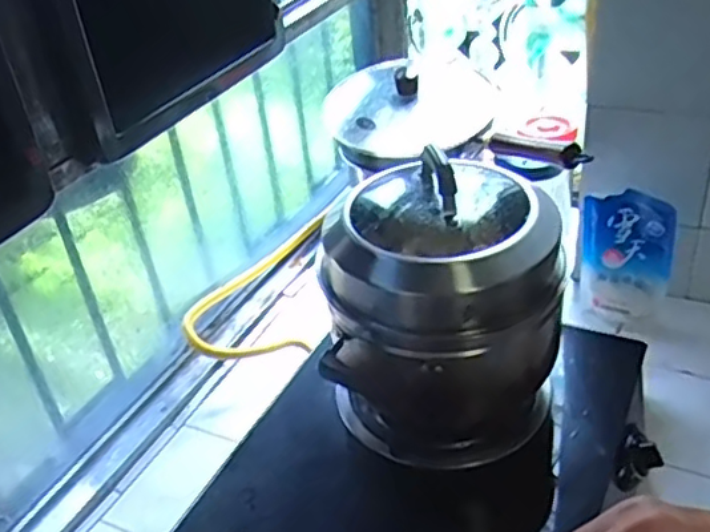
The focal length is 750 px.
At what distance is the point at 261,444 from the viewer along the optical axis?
0.791 m

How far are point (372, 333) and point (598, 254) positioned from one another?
1.296ft

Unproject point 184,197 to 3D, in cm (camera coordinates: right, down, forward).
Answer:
(-23.1, -9.3, 101.4)

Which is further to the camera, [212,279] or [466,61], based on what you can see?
[466,61]

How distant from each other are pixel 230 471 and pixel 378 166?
0.510m

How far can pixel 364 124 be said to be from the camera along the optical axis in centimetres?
108.2

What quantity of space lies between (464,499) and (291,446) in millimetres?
255

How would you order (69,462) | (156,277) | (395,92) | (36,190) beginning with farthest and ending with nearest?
(395,92)
(156,277)
(69,462)
(36,190)

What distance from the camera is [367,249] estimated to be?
664mm

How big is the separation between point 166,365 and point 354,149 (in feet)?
1.318

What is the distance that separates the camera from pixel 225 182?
3.554 ft

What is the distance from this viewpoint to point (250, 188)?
3.698 ft

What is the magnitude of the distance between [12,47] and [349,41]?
0.732m

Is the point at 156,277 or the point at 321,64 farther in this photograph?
the point at 321,64

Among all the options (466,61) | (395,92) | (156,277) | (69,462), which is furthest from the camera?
(466,61)

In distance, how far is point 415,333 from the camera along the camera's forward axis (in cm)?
66.6

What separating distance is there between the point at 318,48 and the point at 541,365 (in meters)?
0.704

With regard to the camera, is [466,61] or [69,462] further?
[466,61]

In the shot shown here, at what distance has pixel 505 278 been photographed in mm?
696

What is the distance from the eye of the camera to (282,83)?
117.8 centimetres

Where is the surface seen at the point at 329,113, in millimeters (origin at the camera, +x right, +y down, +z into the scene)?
(-45, -266, 1306)

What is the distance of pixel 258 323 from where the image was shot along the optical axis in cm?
103.8

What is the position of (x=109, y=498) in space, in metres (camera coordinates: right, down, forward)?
(-0.273, 0.258, 0.834)
